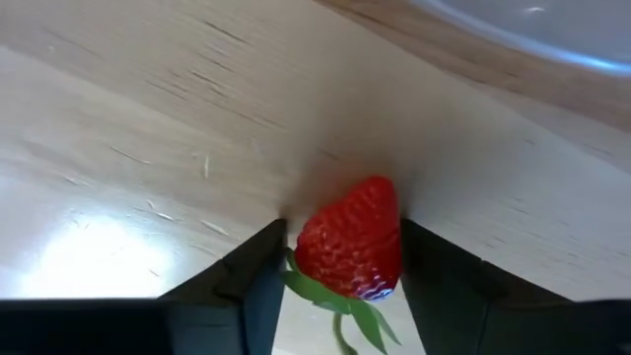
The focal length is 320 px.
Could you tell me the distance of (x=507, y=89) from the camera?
0.079 metres

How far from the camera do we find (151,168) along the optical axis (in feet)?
0.310

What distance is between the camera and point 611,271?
0.110 m

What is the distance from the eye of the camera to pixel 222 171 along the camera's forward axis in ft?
0.310

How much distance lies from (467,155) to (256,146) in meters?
0.059

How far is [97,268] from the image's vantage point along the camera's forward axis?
0.119m

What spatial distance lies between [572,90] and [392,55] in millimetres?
46

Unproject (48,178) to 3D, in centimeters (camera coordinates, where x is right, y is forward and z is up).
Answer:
(-8.3, 9.8, 0.0)

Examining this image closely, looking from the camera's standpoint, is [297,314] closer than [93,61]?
No

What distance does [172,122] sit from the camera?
87mm

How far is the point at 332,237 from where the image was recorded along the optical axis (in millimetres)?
87

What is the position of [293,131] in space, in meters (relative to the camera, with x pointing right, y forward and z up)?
(-0.007, 0.087, 0.013)

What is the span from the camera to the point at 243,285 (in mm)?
62

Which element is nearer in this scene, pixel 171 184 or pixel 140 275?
pixel 171 184

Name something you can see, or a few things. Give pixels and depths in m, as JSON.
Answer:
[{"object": "strawberry", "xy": [351, 237], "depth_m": 0.086}]

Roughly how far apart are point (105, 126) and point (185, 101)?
0.083 ft

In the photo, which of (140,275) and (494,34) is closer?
(494,34)
